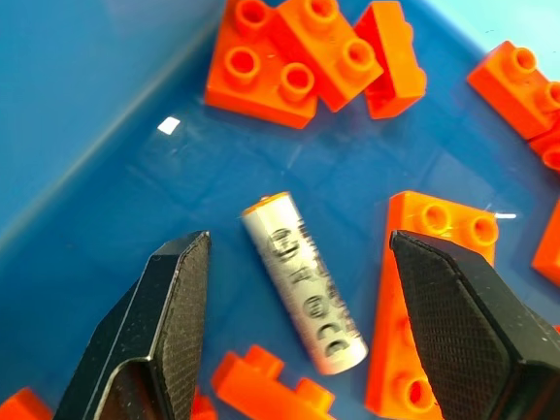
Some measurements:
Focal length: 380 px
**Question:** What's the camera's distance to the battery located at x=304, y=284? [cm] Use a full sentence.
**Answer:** The camera is separated from the battery located at x=304, y=284 by 10.2 cm.

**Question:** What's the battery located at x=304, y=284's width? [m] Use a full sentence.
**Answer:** The true width of the battery located at x=304, y=284 is 0.015 m.

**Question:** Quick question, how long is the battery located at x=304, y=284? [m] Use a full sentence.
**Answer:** Lengthwise, the battery located at x=304, y=284 comes in at around 0.051 m.

